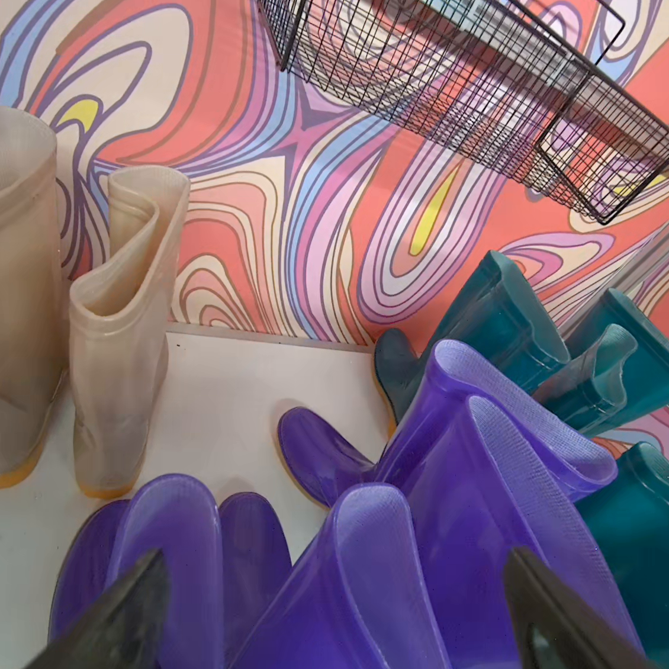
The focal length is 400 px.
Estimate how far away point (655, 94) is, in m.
0.532
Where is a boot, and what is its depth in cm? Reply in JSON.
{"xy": [122, 296], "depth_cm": 22.8}
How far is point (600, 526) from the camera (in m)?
0.352
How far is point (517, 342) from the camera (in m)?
0.405
